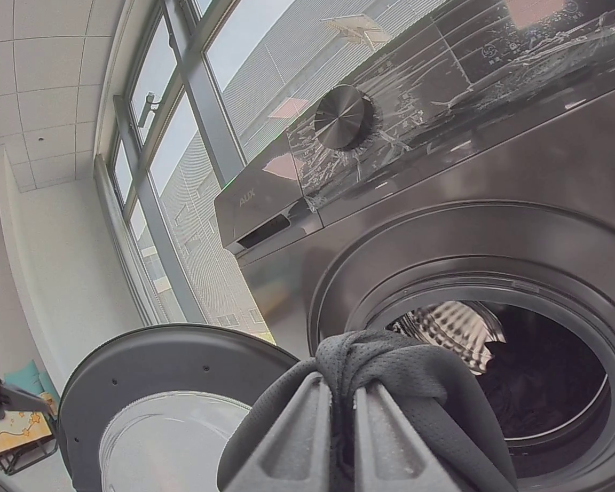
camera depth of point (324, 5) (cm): 87.5
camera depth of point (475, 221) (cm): 19.6
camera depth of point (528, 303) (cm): 18.3
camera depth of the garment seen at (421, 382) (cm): 7.5
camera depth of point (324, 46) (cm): 93.6
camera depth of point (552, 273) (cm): 16.8
